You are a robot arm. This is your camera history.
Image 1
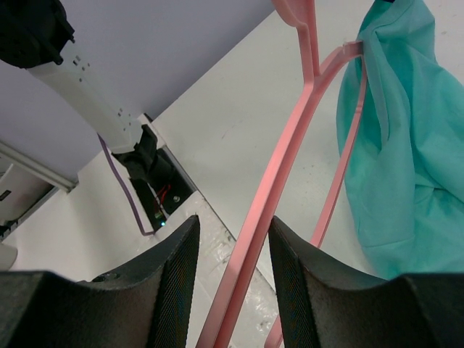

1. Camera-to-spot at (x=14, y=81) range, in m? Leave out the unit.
0.654
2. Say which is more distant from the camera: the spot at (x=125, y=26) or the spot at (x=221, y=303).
spot at (x=125, y=26)
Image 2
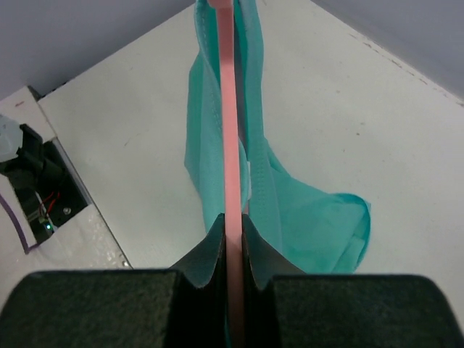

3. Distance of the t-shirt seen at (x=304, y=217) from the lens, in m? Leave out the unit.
0.501
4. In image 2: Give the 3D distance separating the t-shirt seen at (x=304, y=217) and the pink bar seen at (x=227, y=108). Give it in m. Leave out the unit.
0.406
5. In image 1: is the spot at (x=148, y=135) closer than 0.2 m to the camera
No
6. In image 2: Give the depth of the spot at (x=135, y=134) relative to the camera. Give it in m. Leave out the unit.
0.623
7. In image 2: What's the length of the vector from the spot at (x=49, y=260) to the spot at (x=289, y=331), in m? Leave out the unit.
0.626
